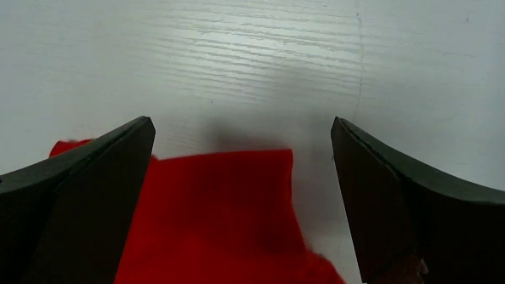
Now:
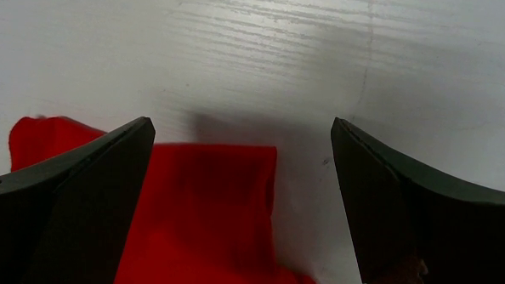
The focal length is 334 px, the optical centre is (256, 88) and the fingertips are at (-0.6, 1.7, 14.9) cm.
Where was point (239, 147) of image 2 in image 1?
[259, 152]
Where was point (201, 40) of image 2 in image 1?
[222, 63]
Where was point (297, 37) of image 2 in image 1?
[304, 56]
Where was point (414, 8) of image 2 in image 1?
[394, 30]
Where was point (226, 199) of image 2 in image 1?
[250, 199]
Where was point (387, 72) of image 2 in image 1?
[377, 80]
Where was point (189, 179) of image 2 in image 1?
[215, 185]
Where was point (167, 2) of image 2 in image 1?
[191, 32]
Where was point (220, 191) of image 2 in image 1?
[244, 192]
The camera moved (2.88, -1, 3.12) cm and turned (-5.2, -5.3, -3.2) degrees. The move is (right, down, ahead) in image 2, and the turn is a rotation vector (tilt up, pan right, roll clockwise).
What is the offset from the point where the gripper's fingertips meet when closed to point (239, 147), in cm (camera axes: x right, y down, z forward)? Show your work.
Match in image 1: (259, 152)
Lens distortion: small
With the camera's turn undone = (259, 152) rotated by (5.2, 5.3, 3.2) degrees = (287, 122)
Parallax in x = 287 - 239 = 48 px
Pixels from centre = 287 - 256 = 31 px
Depth = (focal length × move right - pixels from centre × move ahead) / parallax = (334 × 2.88 - 31 × 3.12) / 48 = (961.92 - 96.72) / 48 = 865.2 / 48 = 18.0 cm
Right of the camera = (x - centre x) × depth / focal length = (239 - 256) × 18.0 / 334 = -0.9 cm
Down from the camera = (y - centre y) × depth / focal length = (147 - 88) × 18.0 / 334 = 3.2 cm
Offset = (right, down, depth) - fingertips = (-0.9, 3.2, 18.0) - (-0.6, 1.7, 14.9) = (-0.3, 1.5, 3.1) cm
If I closed now, would that point be between the fingertips? no
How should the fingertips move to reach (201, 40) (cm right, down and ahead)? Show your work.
Match in image 1: (222, 63)
Lens distortion: small
With the camera's turn undone = (222, 63) rotated by (5.2, 5.3, 3.2) degrees = (255, 31)
Parallax in x = 255 - 201 = 54 px
Pixels from centre = 255 - 256 = -1 px
Depth = (focal length × move right - pixels from centre × move ahead) / parallax = (334 × 2.88 - (-1) × 3.12) / 54 = (961.92 - (-3.12)) / 54 = 965.04 / 54 = 17.9 cm
Right of the camera = (x - centre x) × depth / focal length = (201 - 256) × 17.9 / 334 = -2.9 cm
Down from the camera = (y - centre y) × depth / focal length = (40 - 88) × 17.9 / 334 = -2.6 cm
Offset = (right, down, depth) - fingertips = (-2.9, -2.6, 17.9) - (-0.6, 1.7, 14.9) = (-2.3, -4.3, 3.0) cm
If I closed now, would that point be between the fingertips? no
